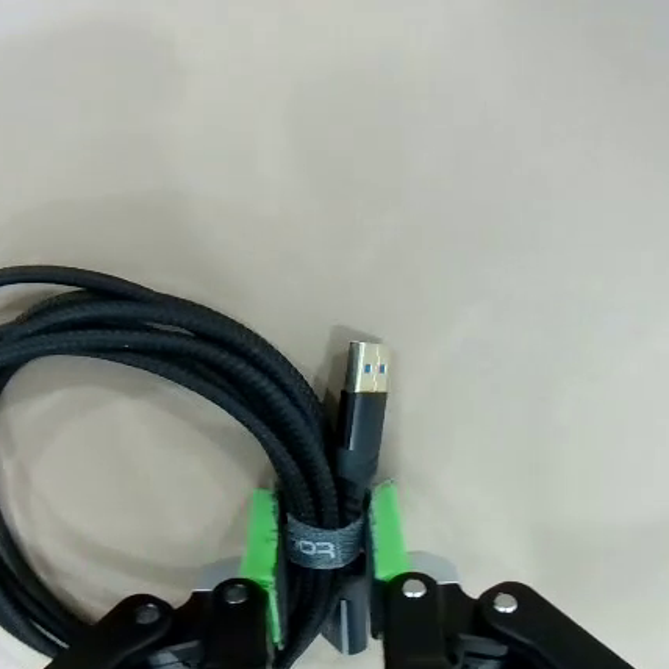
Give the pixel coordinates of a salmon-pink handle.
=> Not in the image.
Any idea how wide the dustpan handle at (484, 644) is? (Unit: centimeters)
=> Not in this picture.
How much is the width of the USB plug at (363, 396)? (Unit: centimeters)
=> 1.1
